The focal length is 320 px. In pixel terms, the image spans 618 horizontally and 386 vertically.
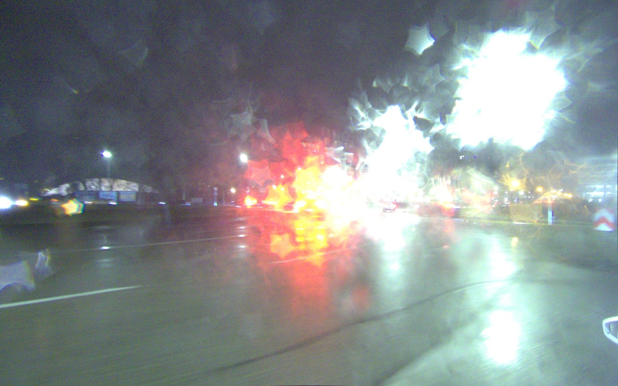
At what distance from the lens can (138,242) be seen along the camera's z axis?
922cm

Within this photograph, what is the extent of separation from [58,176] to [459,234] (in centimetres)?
2973

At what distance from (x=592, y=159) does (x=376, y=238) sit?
807 centimetres

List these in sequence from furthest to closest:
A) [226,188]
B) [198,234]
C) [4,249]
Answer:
[226,188], [198,234], [4,249]

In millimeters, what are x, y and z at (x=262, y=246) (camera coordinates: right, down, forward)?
(-1351, 1372, 8801)

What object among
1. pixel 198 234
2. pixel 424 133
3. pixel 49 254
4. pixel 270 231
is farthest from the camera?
pixel 424 133

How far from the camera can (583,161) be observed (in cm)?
1130

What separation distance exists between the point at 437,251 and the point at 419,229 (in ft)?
128

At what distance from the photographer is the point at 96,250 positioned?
308 inches

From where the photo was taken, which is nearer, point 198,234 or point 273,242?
point 273,242

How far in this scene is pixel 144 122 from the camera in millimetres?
23075

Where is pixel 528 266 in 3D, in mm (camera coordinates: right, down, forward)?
(4736, 1489, 6902)

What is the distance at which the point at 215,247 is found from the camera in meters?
8.47

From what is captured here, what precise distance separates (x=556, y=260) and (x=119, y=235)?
12756 millimetres

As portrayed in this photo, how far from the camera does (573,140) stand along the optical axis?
11507 millimetres

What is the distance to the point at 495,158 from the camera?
18.9m

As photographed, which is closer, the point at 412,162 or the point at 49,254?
the point at 49,254

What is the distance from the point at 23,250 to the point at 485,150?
21290 mm

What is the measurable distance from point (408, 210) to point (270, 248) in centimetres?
4052

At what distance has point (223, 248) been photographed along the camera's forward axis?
8.39 m

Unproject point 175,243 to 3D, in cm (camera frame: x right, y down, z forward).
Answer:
(-386, 133, 901)

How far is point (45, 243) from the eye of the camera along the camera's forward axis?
29.0 ft

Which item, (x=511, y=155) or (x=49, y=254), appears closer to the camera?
(x=49, y=254)
